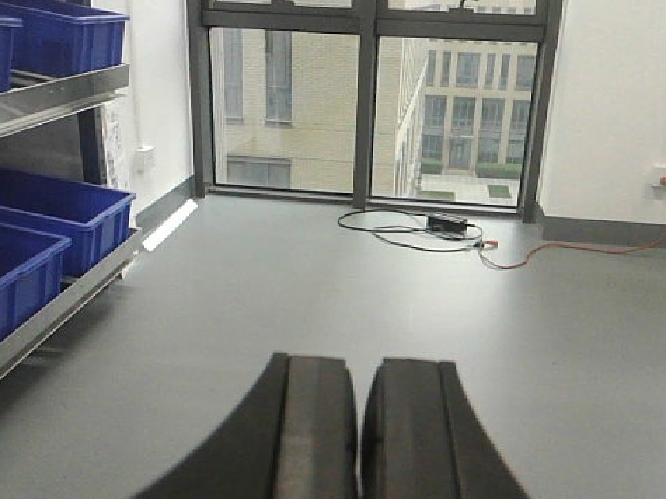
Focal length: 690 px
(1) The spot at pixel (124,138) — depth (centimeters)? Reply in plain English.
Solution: The distance between the lens and the spot at pixel (124,138) is 254.6 centimeters.
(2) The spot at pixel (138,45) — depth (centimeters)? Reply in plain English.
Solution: The distance between the lens and the spot at pixel (138,45) is 264.0 centimeters.
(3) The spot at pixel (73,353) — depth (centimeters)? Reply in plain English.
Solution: The distance between the lens and the spot at pixel (73,353) is 197.1 centimeters.
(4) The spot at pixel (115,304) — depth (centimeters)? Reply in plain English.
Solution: The distance between the lens and the spot at pixel (115,304) is 227.3 centimeters.
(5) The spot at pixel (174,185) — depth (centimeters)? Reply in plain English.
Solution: The distance between the lens and the spot at pixel (174,185) is 308.5 centimeters.
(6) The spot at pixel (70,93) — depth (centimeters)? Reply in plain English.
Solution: The distance between the lens and the spot at pixel (70,93) is 183.6 centimeters.
